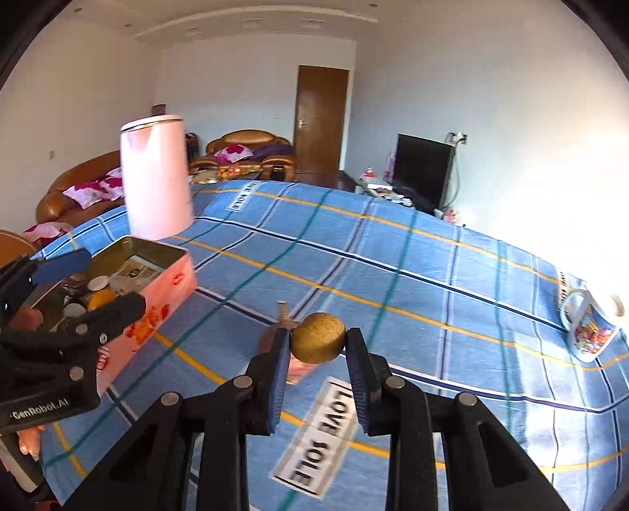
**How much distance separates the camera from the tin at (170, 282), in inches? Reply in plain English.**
In this image, the depth of the tin at (170, 282) is roughly 8.8 in.

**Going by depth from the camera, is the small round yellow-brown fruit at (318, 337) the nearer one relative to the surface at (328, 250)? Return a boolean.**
True

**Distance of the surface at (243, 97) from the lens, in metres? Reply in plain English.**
From where the picture was taken, the surface at (243, 97) is about 3.440 m away.

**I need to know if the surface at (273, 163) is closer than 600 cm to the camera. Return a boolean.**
True

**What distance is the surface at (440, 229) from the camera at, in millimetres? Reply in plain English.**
The depth of the surface at (440, 229) is 353 mm.

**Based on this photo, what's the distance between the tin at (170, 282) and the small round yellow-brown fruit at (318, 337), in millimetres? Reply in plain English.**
The vector from the tin at (170, 282) to the small round yellow-brown fruit at (318, 337) has a length of 194 mm.

